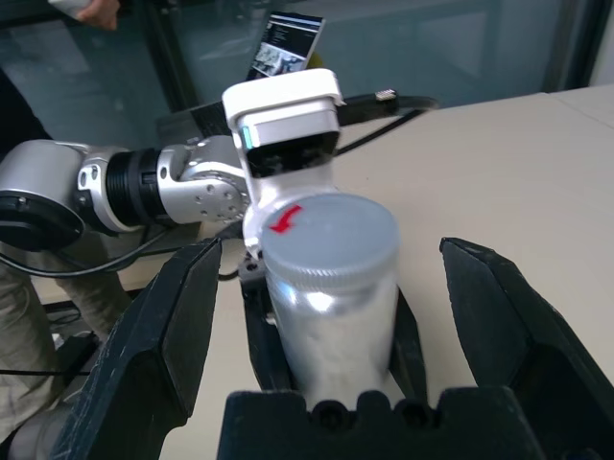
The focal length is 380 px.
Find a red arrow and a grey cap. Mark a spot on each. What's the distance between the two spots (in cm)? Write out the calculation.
Red arrow: pixel (284, 224), depth ≈ 14.0 cm
Grey cap: pixel (336, 240), depth ≈ 13.0 cm
Gap across the image ≈ 1.9 cm
Depth gap = 14.0 - 13.0 = 1.0 cm
Distance = √(gap across the image² + depth gap²) = √(1.9² + 1.0²) = 2.1 cm
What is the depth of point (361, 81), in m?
1.27
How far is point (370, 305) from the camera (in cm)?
12.9
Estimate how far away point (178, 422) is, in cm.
8.6
